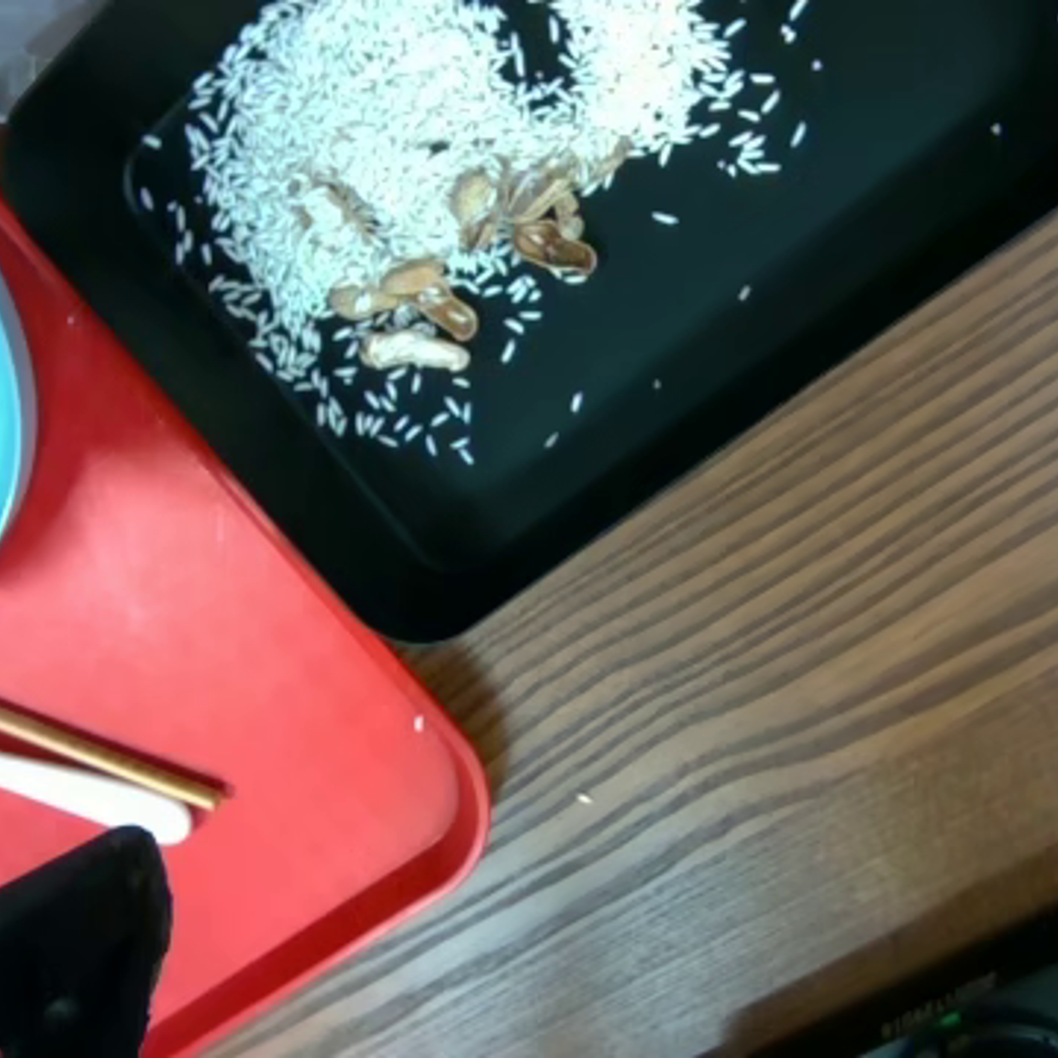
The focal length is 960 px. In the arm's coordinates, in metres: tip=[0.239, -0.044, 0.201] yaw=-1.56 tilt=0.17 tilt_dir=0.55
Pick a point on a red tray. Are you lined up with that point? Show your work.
Red tray: at (145, 621)
Spot straight below the gripper: (683, 472)
Offset right in the image ≈ -0.191 m
Offset up in the image ≈ -0.067 m
Image right, in the arm's axes = (cos(yaw), sin(yaw)) = (cos(-1.56), sin(-1.56)) = (0.011, -1.000)
Image up, in the arm's axes = (-sin(yaw), cos(yaw)) = (1.000, 0.011)
Move = offset right × image right + offset up × image up = -0.191 × (0.011, -1.000) + (-0.067) × (1.000, 0.011) = (-0.069, 0.190) m
Target = tip + move = (0.239, -0.044) + (-0.069, 0.190) = (0.170, 0.146) m
Distance to move = √((-0.069)² + 0.190²) = 0.202 m
Lined up (within 0.02 m)? 0.202 ≥ 0.02, so no
